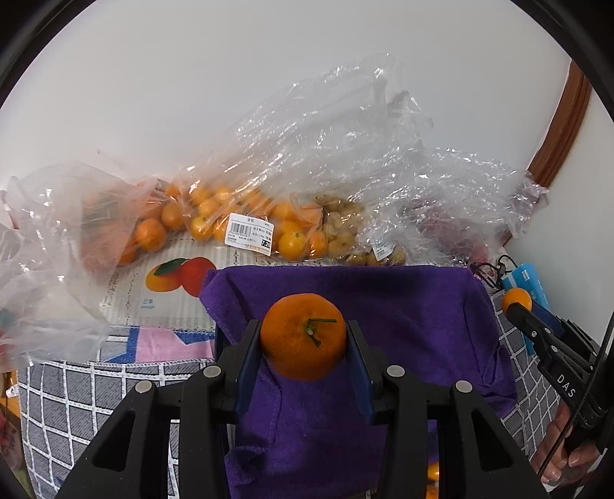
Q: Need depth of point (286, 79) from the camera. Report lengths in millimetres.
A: Roughly 208 millimetres.
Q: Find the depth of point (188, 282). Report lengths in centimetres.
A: Roughly 22.9 centimetres.
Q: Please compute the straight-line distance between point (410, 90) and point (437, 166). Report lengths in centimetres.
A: Roughly 12.8 centimetres.
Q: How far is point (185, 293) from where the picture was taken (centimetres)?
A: Roughly 22.1 centimetres.
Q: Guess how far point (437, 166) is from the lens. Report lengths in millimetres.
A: Roughly 212 millimetres.
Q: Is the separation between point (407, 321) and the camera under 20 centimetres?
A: No.
